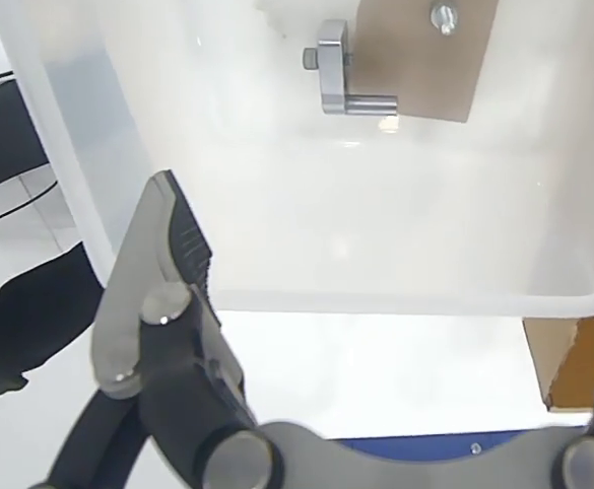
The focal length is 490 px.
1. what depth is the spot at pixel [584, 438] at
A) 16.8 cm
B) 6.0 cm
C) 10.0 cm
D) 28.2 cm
B
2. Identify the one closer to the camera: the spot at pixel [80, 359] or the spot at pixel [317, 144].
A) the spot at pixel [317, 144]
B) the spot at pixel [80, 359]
A
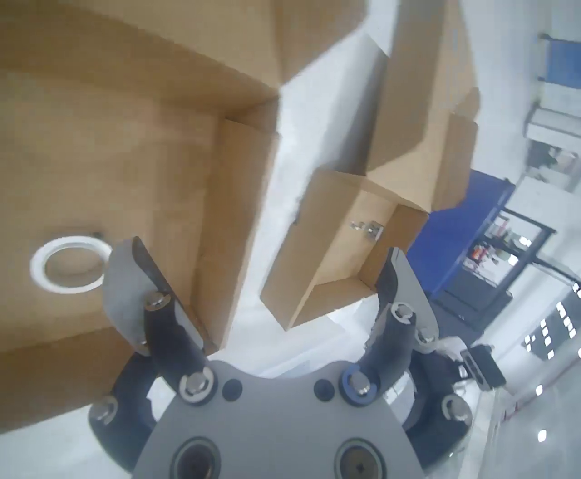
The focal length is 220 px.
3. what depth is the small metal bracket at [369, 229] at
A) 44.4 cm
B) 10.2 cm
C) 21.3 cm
A
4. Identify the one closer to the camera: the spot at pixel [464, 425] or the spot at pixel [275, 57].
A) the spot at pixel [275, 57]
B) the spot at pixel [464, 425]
B
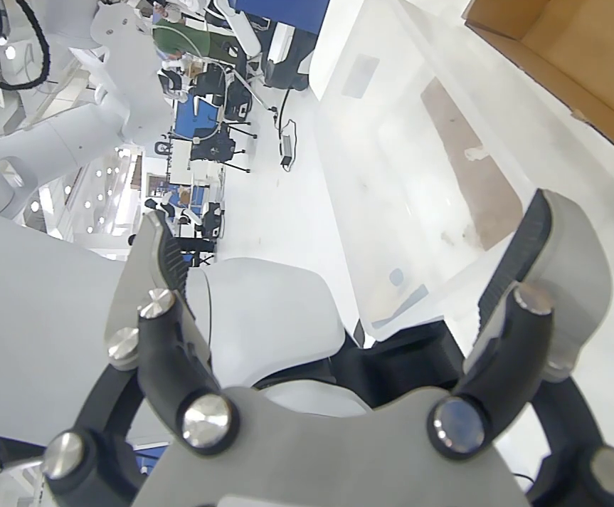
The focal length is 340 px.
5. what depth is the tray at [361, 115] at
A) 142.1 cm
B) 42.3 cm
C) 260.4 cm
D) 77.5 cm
B
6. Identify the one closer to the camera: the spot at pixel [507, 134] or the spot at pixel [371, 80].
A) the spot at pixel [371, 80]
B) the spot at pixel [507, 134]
B
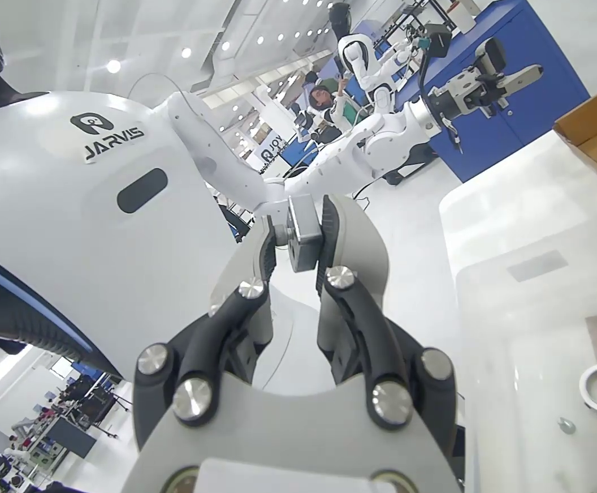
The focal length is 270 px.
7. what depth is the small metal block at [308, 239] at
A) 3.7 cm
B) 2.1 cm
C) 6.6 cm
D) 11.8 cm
D
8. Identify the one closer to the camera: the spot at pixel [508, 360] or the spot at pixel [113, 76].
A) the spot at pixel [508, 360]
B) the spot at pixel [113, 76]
A
